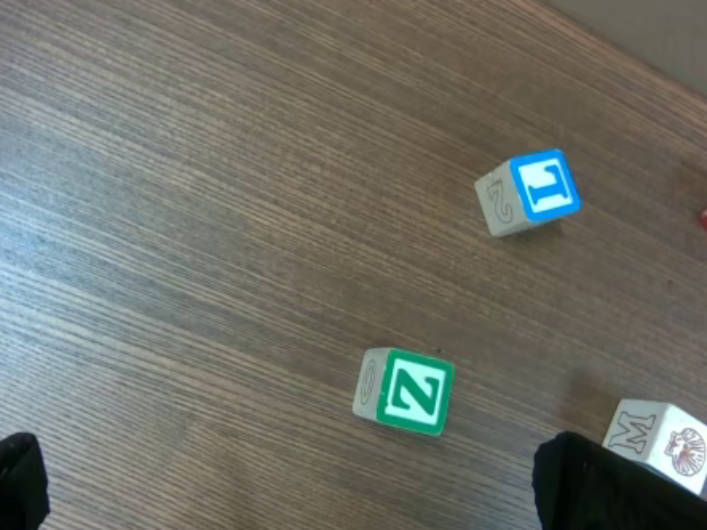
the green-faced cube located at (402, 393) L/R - Right.
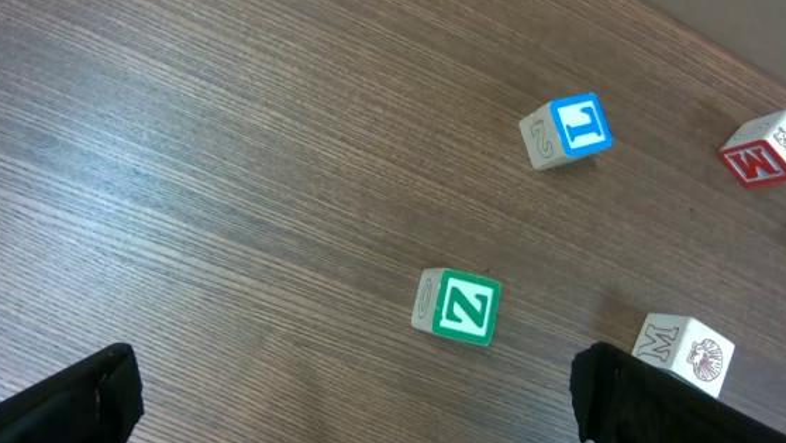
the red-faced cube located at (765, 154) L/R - Right.
